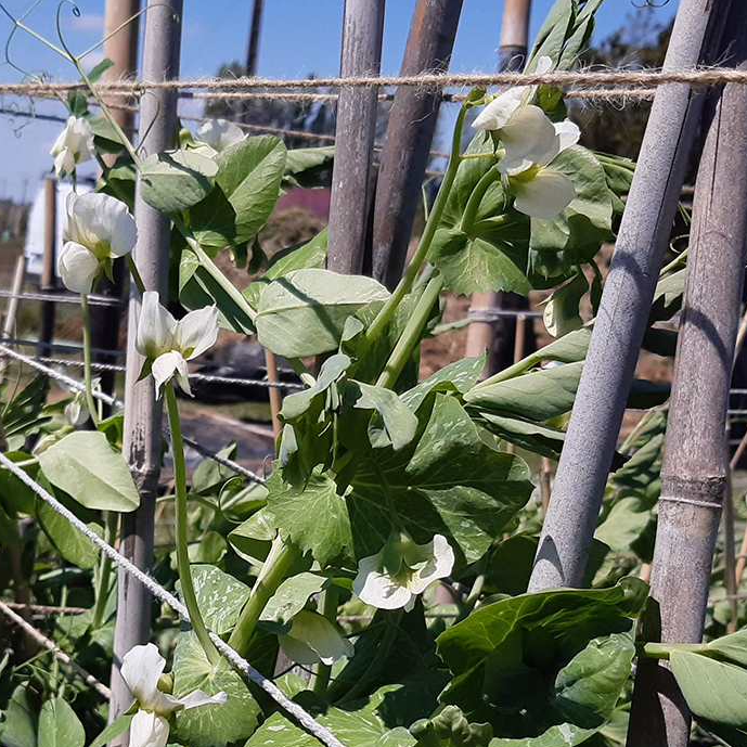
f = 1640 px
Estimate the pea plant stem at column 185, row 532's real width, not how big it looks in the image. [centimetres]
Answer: 0.4 cm
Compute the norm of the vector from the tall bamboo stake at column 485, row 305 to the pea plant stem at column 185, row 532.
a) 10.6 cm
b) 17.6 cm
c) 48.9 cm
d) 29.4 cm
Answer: c)
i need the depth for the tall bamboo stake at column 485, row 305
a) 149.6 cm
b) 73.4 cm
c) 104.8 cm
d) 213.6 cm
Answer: c)
